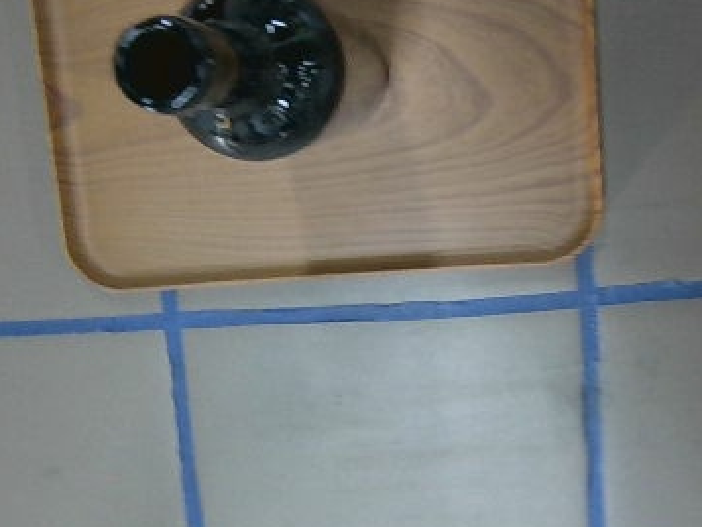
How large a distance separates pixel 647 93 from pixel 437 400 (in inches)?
8.37

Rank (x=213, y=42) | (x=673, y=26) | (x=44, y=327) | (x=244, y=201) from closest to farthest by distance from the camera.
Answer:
(x=213, y=42)
(x=673, y=26)
(x=244, y=201)
(x=44, y=327)

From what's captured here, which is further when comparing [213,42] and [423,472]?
[423,472]

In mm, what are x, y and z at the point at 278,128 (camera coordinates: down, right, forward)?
(-57, -30, 386)

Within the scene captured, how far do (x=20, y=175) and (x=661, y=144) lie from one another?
0.37 meters

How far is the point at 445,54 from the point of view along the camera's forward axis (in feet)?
1.63

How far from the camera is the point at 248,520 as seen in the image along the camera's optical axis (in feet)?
1.85

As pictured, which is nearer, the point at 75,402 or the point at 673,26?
the point at 673,26

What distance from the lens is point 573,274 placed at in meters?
0.51

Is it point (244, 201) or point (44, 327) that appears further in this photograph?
point (44, 327)

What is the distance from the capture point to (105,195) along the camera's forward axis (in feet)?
1.77

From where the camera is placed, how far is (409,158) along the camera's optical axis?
0.51m

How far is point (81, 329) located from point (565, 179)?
0.30 meters

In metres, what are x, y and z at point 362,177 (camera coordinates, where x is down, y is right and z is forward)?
(-0.049, 0.007, 0.515)

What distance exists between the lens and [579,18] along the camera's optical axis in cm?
48.5

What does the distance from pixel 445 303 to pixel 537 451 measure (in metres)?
0.10

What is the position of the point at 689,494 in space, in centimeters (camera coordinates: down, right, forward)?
(13.6, 19.8, 52.3)

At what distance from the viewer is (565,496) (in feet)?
1.75

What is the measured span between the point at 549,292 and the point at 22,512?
0.35 metres

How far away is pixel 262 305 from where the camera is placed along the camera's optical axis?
0.54 meters

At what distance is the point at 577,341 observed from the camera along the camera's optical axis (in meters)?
0.52

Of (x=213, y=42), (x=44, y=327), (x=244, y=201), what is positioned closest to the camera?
(x=213, y=42)

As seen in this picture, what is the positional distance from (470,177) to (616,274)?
0.327 feet
